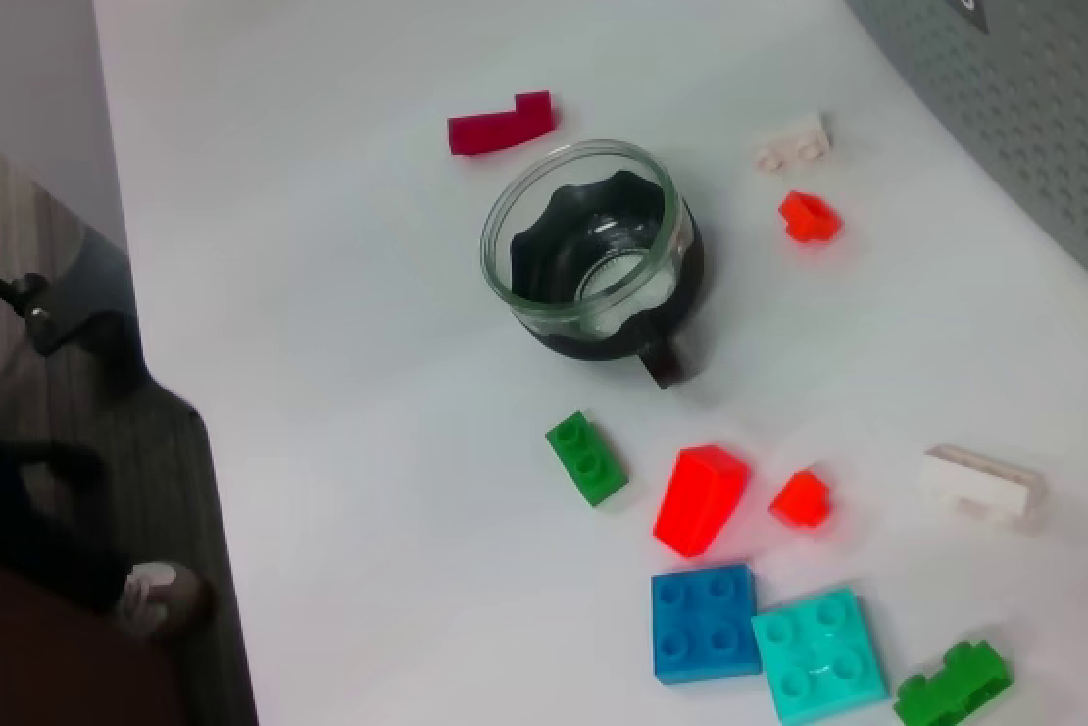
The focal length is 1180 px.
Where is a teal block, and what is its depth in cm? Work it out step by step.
Location: (822, 668)
Edges: (767, 673), (870, 641)
Span in pixels = sqrt((870 - 767)^2 + (673 - 641)^2) = 108 px
Real span ≈ 3.1 cm
Distance from the camera = focal length * real span / span in pixels = 1180 * 3.1 / 108 = 33.9 cm
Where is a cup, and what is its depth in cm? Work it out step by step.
Location: (591, 246)
Edges: (491, 214), (699, 284)
Span in pixels = sqrt((699 - 491)^2 + (284 - 214)^2) = 219 px
Real span ≈ 8.1 cm
Distance from the camera = focal length * real span / span in pixels = 1180 * 8.1 / 219 = 43.6 cm
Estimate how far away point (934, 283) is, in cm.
40.9
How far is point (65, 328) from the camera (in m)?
1.685
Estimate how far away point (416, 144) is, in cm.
55.8
